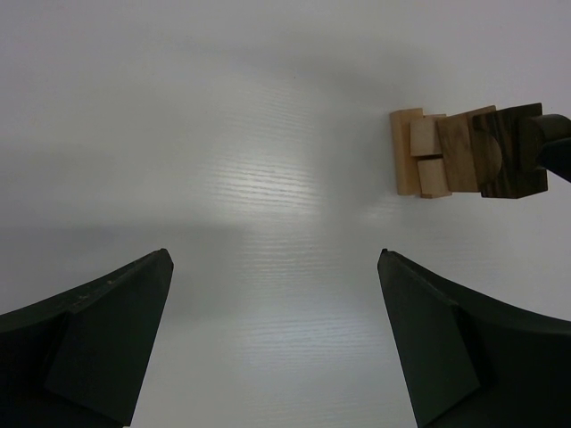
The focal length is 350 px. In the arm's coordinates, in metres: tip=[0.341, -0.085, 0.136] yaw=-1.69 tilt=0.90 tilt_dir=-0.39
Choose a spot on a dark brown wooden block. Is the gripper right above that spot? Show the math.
Dark brown wooden block: at (514, 183)
Where the gripper would land: (226, 236)
Offset right in the image: about 0.175 m
Offset up in the image: about 0.036 m
Image right, in the arm's axes = (cos(yaw), sin(yaw)) = (cos(-1.69), sin(-1.69)) = (-0.119, -0.993)
Image up, in the arm's axes = (-sin(yaw), cos(yaw)) = (0.993, -0.119)
Move = offset right * image right + offset up * image up = 0.175 * (-0.119, -0.993) + 0.036 * (0.993, -0.119) = (0.015, -0.178) m
New position = tip + move = (0.341, -0.085) + (0.015, -0.178) = (0.356, -0.263) m
Length of the move = sqrt(0.015^2 + (-0.178)^2) = 0.179 m
Lined up (within 0.02 m)? 0.179 >= 0.02, so no
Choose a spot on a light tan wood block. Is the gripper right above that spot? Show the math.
Light tan wood block: at (405, 164)
Where the gripper would land: (226, 236)
Offset right in the image: about 0.153 m
Offset up in the image: about 0.058 m
Image right, in the arm's axes = (cos(yaw), sin(yaw)) = (cos(-1.69), sin(-1.69)) = (-0.119, -0.993)
Image up, in the arm's axes = (-sin(yaw), cos(yaw)) = (0.993, -0.119)
Move = offset right * image right + offset up * image up = 0.153 * (-0.119, -0.993) + 0.058 * (0.993, -0.119) = (0.039, -0.159) m
New position = tip + move = (0.341, -0.085) + (0.039, -0.159) = (0.380, -0.244) m
Length of the move = sqrt(0.039^2 + (-0.159)^2) = 0.164 m
Lined up (within 0.02 m)? 0.164 >= 0.02, so no
